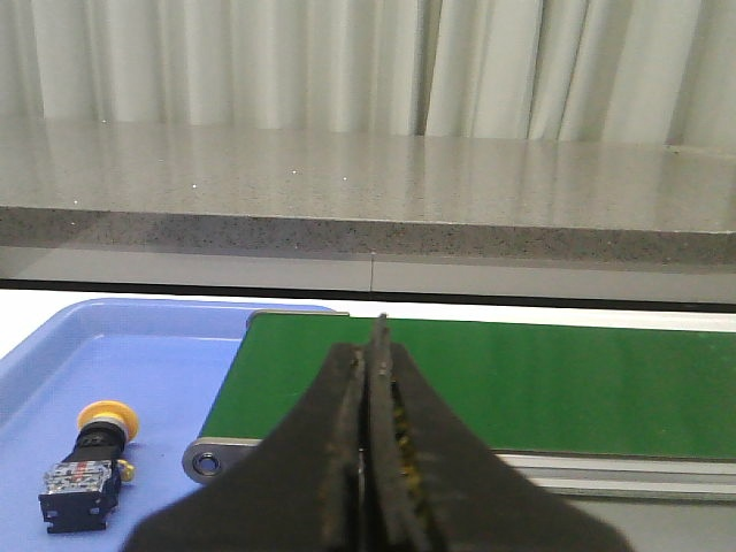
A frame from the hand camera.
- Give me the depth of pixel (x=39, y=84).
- 109.5 cm
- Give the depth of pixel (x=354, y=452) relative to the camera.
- 8.2 cm
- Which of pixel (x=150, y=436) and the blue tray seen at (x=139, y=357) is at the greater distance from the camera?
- the blue tray seen at (x=139, y=357)
